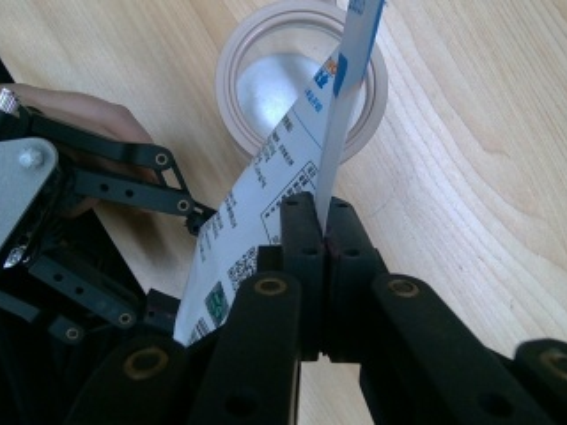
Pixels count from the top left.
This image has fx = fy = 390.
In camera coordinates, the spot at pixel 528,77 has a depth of 10.8 in.
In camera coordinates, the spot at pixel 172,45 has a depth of 10.2 in.
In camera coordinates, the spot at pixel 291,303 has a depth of 2.7 in.
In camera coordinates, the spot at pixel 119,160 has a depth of 6.4 in.
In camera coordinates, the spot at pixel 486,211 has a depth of 10.8 in.
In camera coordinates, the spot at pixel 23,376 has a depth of 10.6 in.
